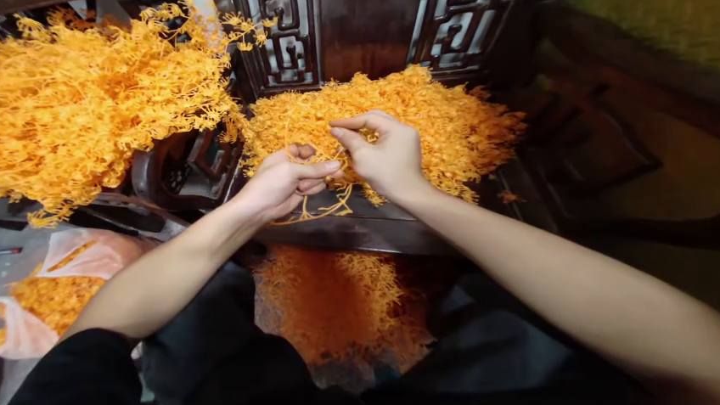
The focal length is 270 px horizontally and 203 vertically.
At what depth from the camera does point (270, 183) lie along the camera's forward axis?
25.9 cm

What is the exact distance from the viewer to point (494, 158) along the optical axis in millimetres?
595

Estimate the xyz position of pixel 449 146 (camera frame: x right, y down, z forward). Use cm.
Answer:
(15.2, -13.5, 54.9)

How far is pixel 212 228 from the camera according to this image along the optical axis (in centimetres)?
24.9

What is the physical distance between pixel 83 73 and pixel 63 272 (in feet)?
1.952

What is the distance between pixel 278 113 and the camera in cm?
55.8

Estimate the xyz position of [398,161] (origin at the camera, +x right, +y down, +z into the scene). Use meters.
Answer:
(0.035, -0.054, 0.286)

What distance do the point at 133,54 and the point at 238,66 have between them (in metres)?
0.326

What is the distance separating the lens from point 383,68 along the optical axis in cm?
60.2

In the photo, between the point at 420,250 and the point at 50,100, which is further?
the point at 420,250

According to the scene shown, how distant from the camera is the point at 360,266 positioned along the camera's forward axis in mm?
629

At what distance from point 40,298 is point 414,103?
0.952 metres

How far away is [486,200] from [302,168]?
16.28 inches

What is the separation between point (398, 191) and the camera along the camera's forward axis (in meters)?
0.294

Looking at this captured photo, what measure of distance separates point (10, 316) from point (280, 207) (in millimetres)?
696

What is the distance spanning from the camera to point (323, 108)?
53.6 cm

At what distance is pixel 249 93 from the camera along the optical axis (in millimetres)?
592

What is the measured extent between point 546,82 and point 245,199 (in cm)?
55.4

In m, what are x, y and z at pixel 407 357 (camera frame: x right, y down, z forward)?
(0.079, 0.420, 0.703)
